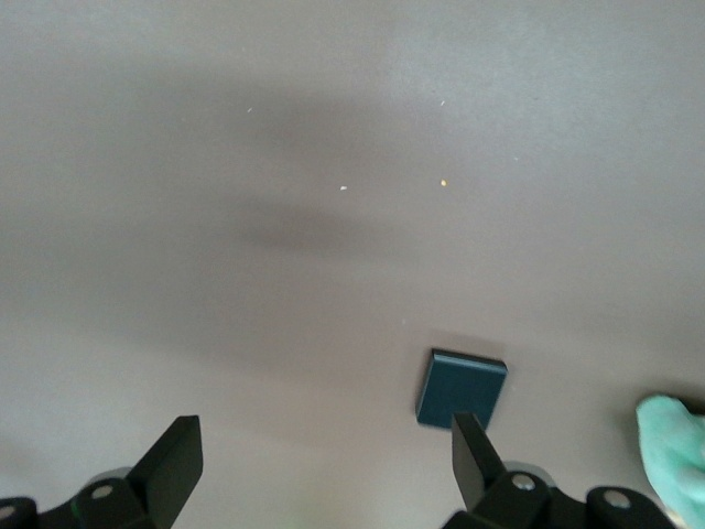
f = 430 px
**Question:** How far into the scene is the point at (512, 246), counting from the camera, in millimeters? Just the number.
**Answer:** 360

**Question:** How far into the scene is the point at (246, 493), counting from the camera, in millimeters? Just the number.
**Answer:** 507

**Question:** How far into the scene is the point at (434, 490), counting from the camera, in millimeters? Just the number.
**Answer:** 473

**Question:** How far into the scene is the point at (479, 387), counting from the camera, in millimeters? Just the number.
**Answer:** 401

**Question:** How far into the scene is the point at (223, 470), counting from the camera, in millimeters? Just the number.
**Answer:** 497

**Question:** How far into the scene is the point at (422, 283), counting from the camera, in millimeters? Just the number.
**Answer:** 382

